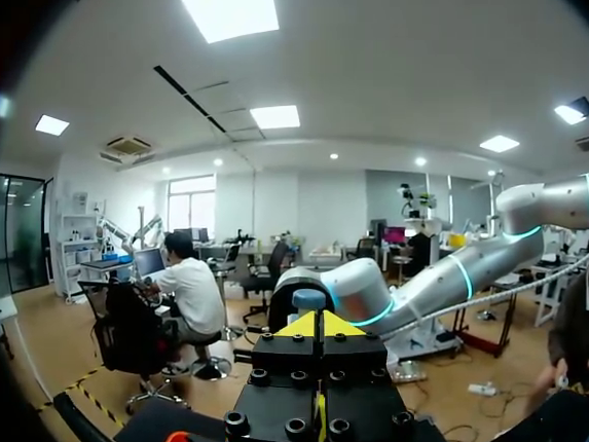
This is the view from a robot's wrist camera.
Checking the point at 365,246 against the point at 266,201, the one with less depth is the point at 365,246.
Checking the point at 153,146 against the point at 266,213, the one with less depth is the point at 153,146.
The estimated depth of the point at 497,169 from the camera is 10.9 feet.
The point at 215,248 has a depth from the camera of 15.0 feet.
The real-world distance between the point at 215,248 and the point at 365,246 is approximately 10.6 feet.
Judging by eye, the point at 145,172 is 14.0 feet from the camera.
